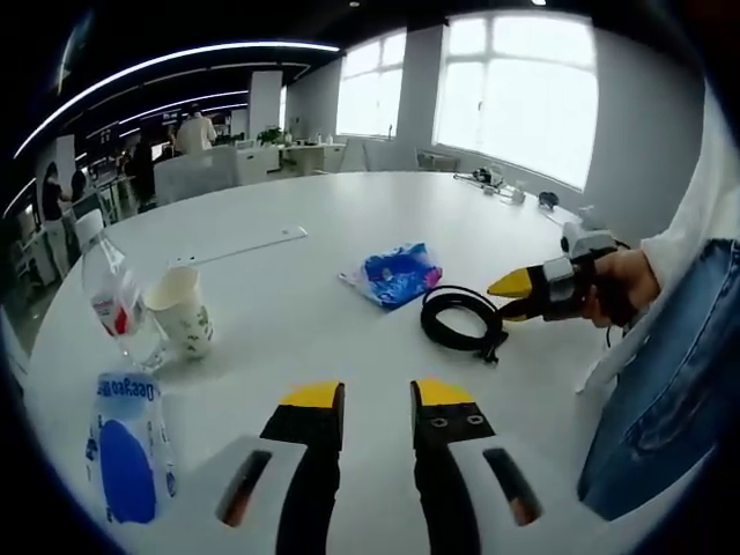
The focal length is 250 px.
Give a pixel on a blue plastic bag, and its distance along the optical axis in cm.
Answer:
[394,275], 35.1 cm

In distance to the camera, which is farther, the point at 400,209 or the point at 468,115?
the point at 468,115

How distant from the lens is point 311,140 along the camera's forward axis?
3149 millimetres

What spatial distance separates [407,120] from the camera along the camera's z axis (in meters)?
2.610

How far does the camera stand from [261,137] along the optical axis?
9.504ft

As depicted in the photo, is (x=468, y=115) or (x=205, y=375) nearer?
(x=205, y=375)

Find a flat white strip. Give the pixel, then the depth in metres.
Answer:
(241, 250), 0.398 metres

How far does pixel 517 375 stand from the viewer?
0.728ft

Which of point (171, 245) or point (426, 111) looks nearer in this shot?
point (171, 245)

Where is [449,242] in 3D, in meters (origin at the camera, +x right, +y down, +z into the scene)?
(0.151, -0.069, 0.498)

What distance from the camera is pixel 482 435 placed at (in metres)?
0.063

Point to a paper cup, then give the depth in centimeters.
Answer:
(182, 316), 16.5 centimeters

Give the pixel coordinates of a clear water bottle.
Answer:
(111, 303)

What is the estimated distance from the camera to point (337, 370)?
221mm

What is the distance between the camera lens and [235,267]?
1.147 ft

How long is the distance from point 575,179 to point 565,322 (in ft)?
6.425

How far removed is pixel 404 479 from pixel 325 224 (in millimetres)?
483

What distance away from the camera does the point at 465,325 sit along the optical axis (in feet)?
0.947

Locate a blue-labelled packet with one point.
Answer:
[124, 449]

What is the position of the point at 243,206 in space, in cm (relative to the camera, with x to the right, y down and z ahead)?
(-39.1, -19.9, 61.2)

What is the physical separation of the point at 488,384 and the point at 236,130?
638.8 centimetres

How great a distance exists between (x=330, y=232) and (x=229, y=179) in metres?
0.835
